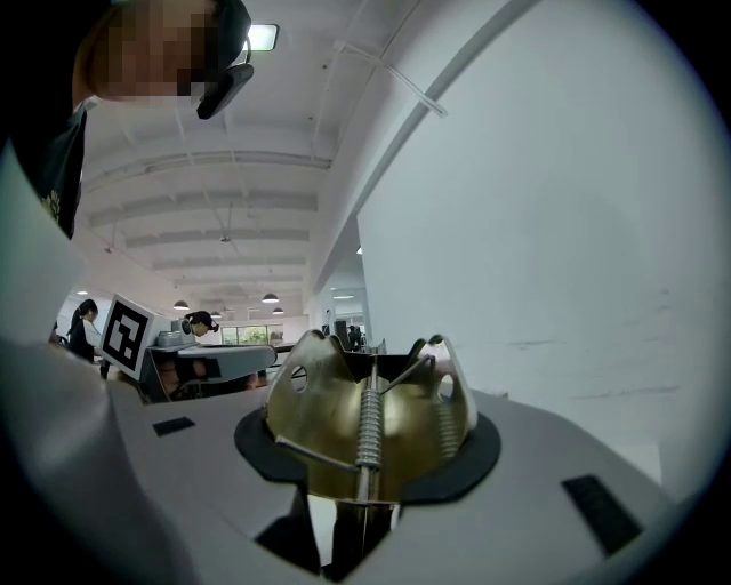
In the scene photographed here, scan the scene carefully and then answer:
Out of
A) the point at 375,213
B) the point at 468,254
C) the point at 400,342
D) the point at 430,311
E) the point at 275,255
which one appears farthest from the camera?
the point at 275,255

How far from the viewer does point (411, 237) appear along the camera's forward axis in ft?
2.721

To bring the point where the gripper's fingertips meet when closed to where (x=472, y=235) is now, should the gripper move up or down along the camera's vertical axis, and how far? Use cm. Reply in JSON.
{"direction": "up", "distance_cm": 24.1}

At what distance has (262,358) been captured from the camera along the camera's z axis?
16.4cm

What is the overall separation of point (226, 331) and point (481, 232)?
7.874 meters

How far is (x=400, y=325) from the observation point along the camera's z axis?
0.942 meters

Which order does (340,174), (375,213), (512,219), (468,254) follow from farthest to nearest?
(340,174), (375,213), (468,254), (512,219)

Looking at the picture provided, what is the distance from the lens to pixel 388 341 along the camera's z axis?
105.8 cm

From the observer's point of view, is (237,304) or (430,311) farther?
(237,304)

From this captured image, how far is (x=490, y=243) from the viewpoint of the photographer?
0.471m

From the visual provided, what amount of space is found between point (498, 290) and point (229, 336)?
785.5cm

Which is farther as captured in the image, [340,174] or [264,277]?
[264,277]

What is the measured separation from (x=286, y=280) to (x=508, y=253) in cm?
616.9

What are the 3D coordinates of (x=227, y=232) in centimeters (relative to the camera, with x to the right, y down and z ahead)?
(-341.7, -141.3, 341.2)

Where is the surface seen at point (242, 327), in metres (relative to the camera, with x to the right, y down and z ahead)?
(-4.634, 1.373, 5.497)

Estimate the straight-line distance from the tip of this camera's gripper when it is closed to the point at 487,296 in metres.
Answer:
0.549

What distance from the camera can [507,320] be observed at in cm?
42.5

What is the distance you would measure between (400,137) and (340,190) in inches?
44.38

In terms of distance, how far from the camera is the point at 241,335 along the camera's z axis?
5487 mm

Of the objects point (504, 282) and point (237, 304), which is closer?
point (504, 282)

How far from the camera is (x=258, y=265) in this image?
4911mm

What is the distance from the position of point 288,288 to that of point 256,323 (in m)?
1.782

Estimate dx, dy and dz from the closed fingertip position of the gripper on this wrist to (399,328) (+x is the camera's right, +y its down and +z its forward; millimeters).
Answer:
(185, 164, 849)

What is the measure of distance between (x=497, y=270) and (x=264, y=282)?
6.332 m

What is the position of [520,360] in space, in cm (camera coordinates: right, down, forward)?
(43.6, 20.1, 37.8)

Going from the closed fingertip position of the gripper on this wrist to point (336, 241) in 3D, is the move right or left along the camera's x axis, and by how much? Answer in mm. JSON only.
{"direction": "left", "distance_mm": 361}

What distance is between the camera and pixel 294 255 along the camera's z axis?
16.787 ft
